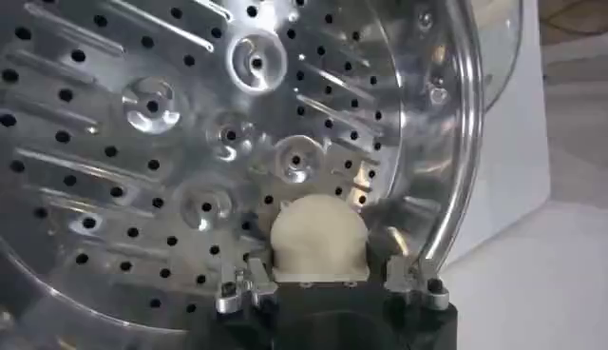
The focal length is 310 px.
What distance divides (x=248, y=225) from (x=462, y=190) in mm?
150

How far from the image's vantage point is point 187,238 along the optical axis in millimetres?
215

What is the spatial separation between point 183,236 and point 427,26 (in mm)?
216

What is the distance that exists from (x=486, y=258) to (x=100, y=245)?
0.551 meters

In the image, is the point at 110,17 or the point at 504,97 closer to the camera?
the point at 110,17

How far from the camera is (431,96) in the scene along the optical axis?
22.0cm

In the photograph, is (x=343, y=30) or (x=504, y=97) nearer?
(x=343, y=30)

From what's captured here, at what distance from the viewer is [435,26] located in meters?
0.196

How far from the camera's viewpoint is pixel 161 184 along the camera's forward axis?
201 millimetres

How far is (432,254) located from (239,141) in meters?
0.150

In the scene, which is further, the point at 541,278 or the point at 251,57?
the point at 541,278

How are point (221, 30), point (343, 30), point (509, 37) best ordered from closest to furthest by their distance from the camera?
point (221, 30), point (343, 30), point (509, 37)

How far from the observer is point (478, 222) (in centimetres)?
53.3

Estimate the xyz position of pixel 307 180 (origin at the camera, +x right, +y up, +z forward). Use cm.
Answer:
(0.1, -0.1, 23.8)

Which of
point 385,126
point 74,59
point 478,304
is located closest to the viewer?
point 74,59

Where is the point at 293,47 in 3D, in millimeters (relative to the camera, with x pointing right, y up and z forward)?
(-9, 92, 216)

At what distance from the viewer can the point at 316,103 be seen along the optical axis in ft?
0.758

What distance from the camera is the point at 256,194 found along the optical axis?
227mm

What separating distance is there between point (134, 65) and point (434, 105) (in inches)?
7.77

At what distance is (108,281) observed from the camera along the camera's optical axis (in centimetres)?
19.9

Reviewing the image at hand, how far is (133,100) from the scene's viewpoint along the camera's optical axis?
18.6cm

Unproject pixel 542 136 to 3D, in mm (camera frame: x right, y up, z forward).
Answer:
(438, 79, 567)

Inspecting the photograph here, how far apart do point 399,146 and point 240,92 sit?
13.7cm
